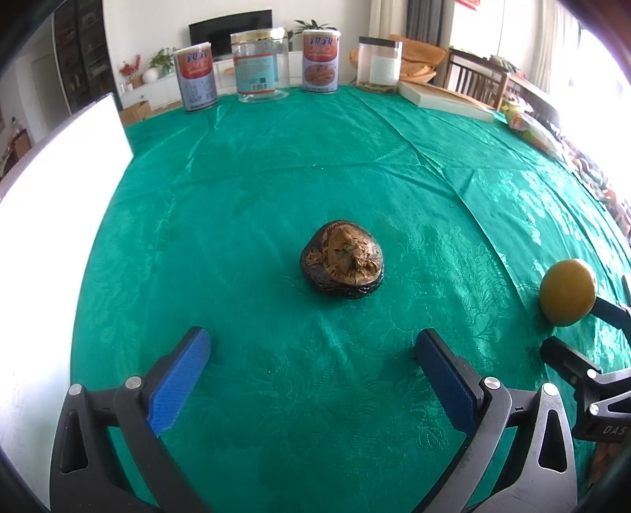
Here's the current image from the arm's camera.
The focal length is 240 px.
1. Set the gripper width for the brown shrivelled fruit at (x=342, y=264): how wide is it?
0.041 m.
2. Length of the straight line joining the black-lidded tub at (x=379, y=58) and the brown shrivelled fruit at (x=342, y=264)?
0.431 m.
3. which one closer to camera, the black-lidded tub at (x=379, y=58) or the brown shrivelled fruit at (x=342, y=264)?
The brown shrivelled fruit.
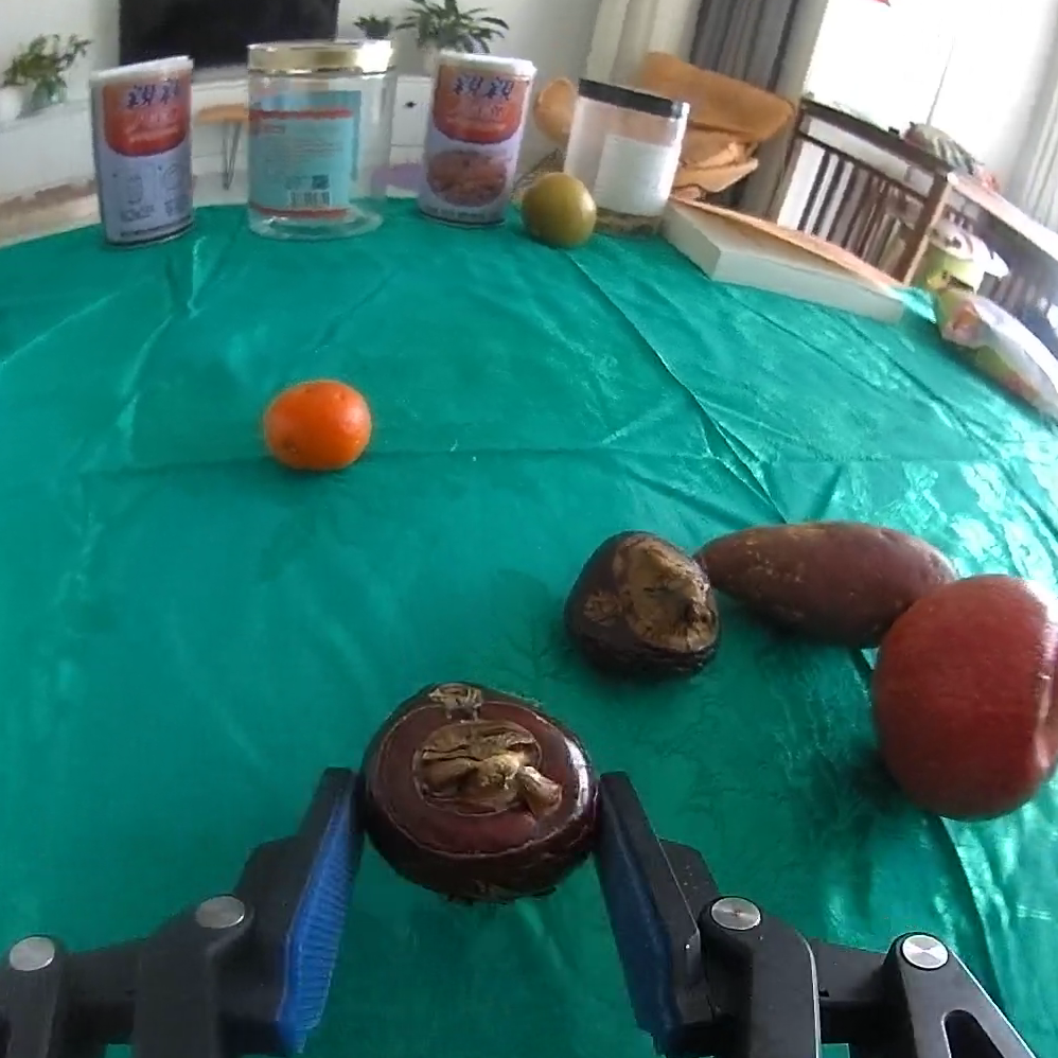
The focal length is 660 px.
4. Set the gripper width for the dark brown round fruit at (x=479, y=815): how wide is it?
0.040 m.
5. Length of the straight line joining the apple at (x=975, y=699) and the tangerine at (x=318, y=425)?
0.198 m.
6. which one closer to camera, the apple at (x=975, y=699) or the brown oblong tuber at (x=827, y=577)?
The apple.
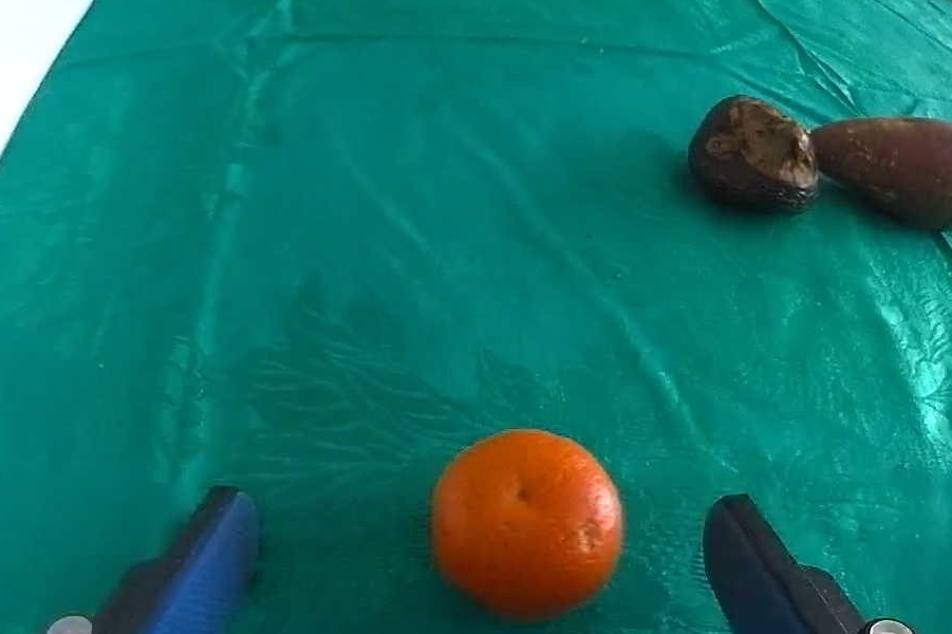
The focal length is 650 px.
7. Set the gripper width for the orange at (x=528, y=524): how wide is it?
0.032 m.
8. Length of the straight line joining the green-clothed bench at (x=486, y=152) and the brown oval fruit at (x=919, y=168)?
0.143 m.
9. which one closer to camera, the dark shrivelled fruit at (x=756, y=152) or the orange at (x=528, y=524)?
The orange.
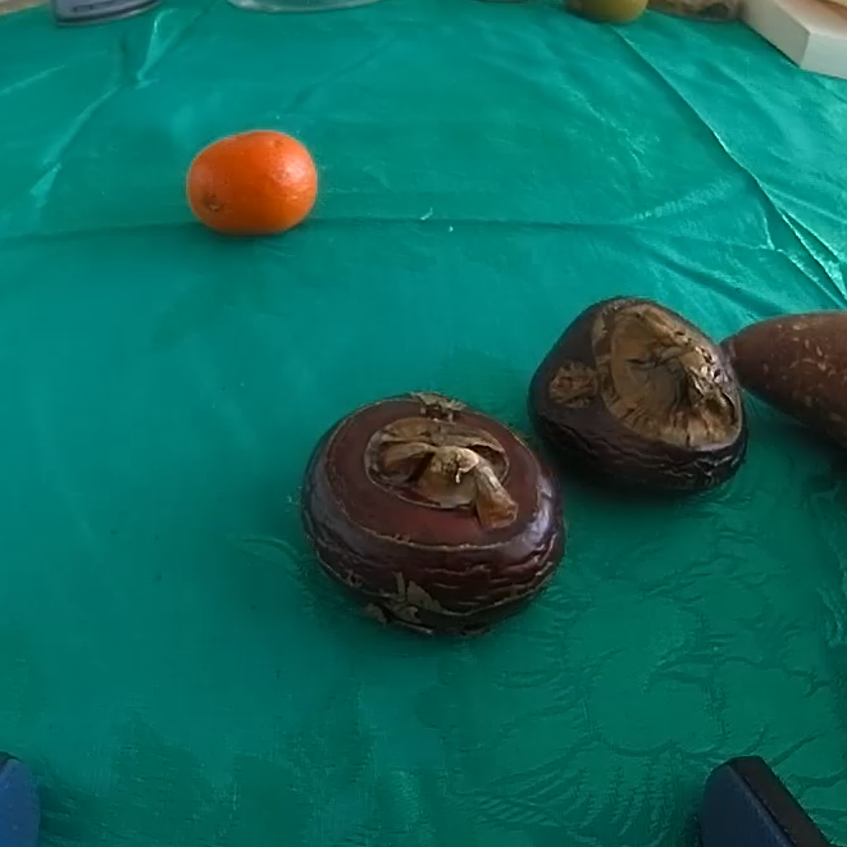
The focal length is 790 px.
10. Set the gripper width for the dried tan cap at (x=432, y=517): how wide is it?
0.042 m.
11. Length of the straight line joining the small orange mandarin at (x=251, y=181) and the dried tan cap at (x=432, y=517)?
0.114 m.
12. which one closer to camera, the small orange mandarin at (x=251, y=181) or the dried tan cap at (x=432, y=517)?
The dried tan cap.
